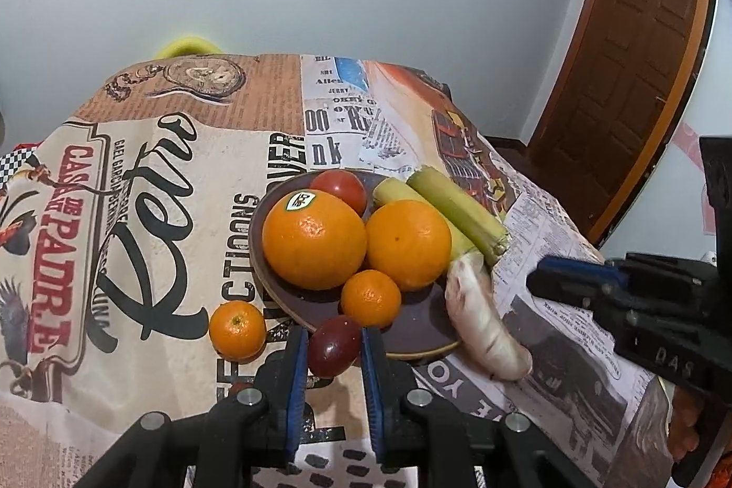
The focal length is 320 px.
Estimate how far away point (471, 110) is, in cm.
164.8
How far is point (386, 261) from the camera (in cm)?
20.6
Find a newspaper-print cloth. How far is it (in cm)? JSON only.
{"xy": [67, 307], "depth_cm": 16.6}
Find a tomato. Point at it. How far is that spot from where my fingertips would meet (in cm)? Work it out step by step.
Where the fingertips would meet: at (336, 337), depth ≈ 13.1 cm
Tomato: at (342, 184), depth ≈ 24.3 cm
Ahead = object depth − fingertip depth = 24.3 − 13.1 = 11.2 cm
Right of the fingertips ≈ 0.5 cm
Down from the fingertips ≈ -8.7 cm
Total distance = √(ahead² + right² + down²) = √(11.2² + 0.5² + (-8.7)²) = 14.2 cm
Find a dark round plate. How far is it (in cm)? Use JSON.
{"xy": [421, 331], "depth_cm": 20.5}
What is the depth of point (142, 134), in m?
0.300
